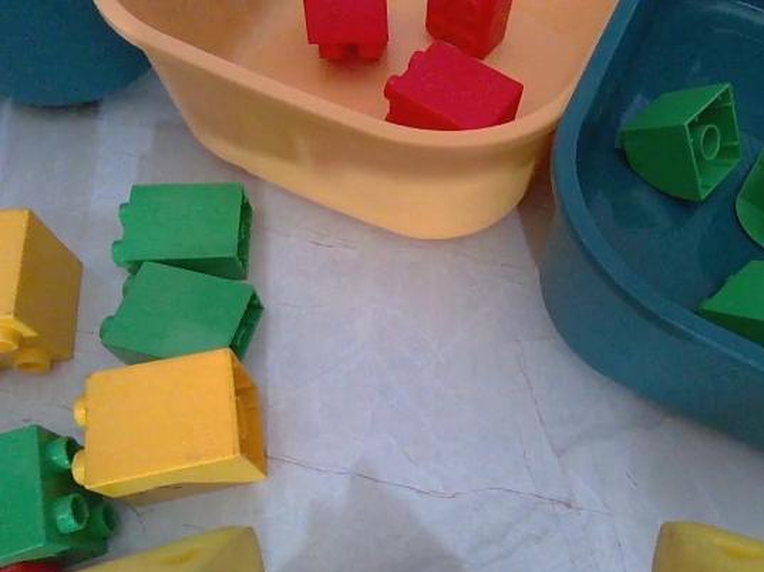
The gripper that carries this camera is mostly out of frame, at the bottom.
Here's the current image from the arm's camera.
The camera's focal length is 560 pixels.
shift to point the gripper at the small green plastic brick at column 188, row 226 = Left 91 millimetres / up 24 millimetres
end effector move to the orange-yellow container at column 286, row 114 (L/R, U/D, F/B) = Left 48 millimetres / up 61 millimetres / forward 103 millimetres
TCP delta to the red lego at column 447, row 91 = Left 3 millimetres / up 65 millimetres / forward 150 millimetres
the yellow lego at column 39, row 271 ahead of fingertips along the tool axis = 94 millimetres
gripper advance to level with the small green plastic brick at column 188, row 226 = 119 millimetres
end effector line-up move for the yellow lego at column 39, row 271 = Left 128 millimetres / up 17 millimetres
